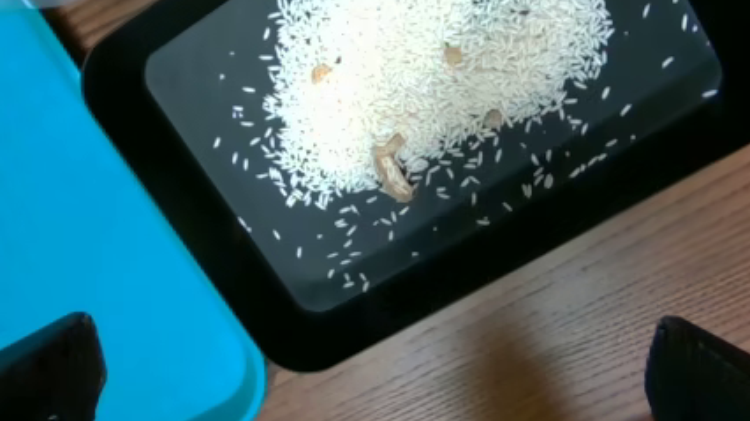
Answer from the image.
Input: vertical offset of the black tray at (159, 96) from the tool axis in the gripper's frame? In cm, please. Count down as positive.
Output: 3.3
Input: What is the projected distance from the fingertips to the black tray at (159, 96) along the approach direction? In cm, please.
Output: 20.7
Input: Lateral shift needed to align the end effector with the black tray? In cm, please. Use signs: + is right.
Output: -11.2
